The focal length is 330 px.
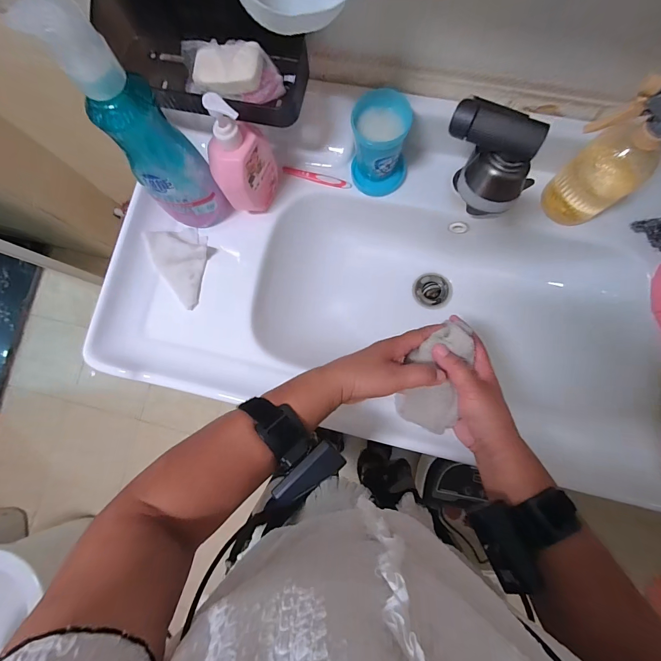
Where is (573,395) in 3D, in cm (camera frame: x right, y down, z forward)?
(38.3, 10.3, 52.4)

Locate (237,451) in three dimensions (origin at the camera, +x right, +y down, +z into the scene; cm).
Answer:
(-7.8, 10.2, 28.0)

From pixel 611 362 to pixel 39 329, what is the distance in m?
1.899

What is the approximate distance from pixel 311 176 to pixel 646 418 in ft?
1.951

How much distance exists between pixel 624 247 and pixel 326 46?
1.596 ft

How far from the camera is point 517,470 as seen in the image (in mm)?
318

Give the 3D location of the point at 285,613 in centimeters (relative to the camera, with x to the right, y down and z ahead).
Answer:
(-2.4, 15.1, 17.7)

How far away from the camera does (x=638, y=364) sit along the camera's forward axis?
47.5 centimetres

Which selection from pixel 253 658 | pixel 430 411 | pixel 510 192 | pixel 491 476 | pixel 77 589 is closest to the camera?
pixel 253 658

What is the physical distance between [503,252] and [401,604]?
0.536m

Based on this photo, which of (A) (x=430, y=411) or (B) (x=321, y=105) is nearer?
(A) (x=430, y=411)

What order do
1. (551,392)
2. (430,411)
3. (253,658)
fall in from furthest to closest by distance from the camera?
(551,392) > (430,411) > (253,658)

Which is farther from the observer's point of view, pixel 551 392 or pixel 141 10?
pixel 551 392

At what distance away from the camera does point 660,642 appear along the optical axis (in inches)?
9.61

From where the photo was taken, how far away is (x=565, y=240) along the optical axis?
498 millimetres

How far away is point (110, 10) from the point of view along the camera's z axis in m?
0.411

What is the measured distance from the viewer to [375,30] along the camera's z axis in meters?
0.419

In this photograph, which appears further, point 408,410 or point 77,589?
point 408,410

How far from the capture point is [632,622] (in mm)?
253

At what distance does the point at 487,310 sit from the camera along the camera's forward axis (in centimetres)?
60.0

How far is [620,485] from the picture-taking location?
1.533 ft

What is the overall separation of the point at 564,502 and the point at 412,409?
0.525 feet

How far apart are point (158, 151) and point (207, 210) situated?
0.375 feet
